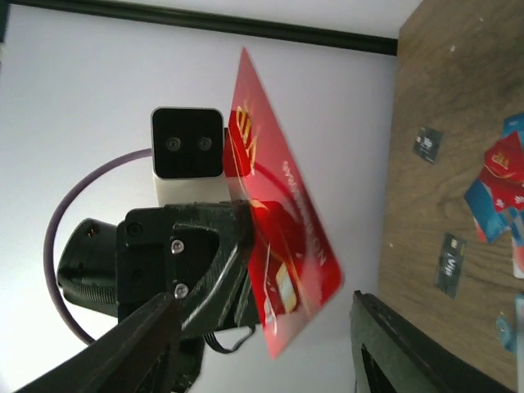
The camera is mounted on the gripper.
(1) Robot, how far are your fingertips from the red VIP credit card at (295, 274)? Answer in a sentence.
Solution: The Euclidean distance from the gripper fingertips to the red VIP credit card at (295, 274) is 2.5 centimeters.
